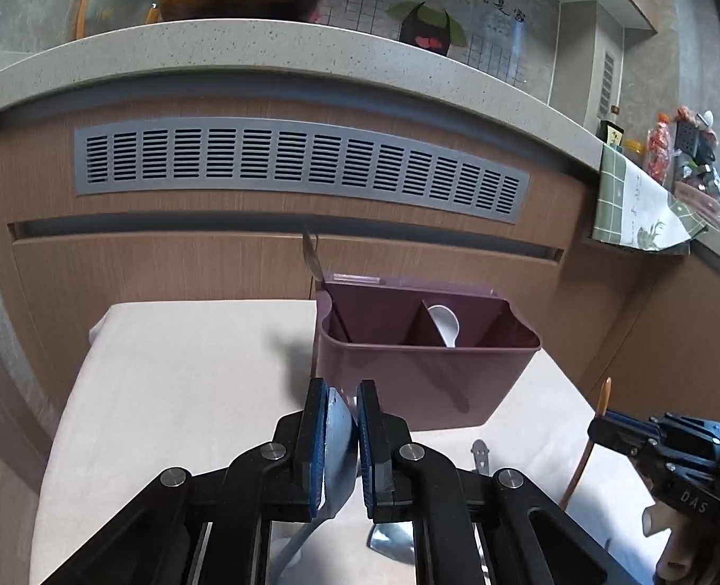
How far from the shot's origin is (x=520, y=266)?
494 millimetres

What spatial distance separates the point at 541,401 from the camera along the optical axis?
332mm

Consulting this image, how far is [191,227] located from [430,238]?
30.8 centimetres

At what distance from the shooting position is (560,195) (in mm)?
444

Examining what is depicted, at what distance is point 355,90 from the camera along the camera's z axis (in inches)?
11.90

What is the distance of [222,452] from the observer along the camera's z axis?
0.216m

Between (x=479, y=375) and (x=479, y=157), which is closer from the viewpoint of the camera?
(x=479, y=375)

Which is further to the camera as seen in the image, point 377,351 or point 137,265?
point 137,265

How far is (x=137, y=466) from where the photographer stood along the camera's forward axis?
0.589 ft

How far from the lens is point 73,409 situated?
19.4 cm

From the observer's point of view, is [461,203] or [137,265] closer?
[137,265]

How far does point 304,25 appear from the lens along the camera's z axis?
9.02 inches

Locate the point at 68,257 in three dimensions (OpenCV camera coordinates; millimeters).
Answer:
(-371, -50, 287)

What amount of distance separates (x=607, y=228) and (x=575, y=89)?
0.773 metres

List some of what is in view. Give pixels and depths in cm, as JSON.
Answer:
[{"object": "purple caddy", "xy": [423, 374], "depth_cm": 22.8}, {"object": "grey vent", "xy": [302, 168], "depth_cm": 33.2}, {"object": "blue spoon", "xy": [339, 448], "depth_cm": 9.2}]

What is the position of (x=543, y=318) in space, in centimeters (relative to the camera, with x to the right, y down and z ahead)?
(37.6, 5.1, 58.7)

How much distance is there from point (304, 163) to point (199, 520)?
0.337 m

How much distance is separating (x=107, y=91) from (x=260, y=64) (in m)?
0.176
